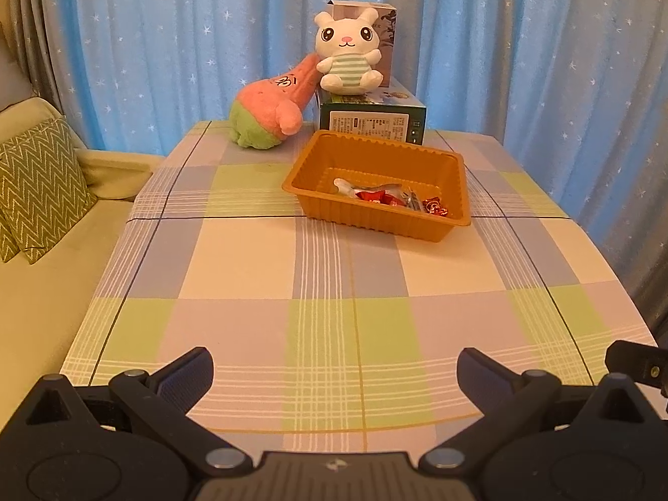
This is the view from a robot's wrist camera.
Verify: width of the orange plastic tray > 40 centimetres? Answer: No.
Seen from the camera, which is farther off, the zigzag cushion at column 31, row 178 or the white bunny plush? Answer: The zigzag cushion.
How long would a straight line from the taller box at column 338, row 8 to the green box at column 388, row 112 be? Answer: 25.3 centimetres.
What depth does the camera see the green box at column 388, row 112 at? Answer: 66.8 centimetres.
How far is the zigzag cushion at column 31, row 178 from the orange plastic tray at column 360, row 160? Answer: 103.6 centimetres.
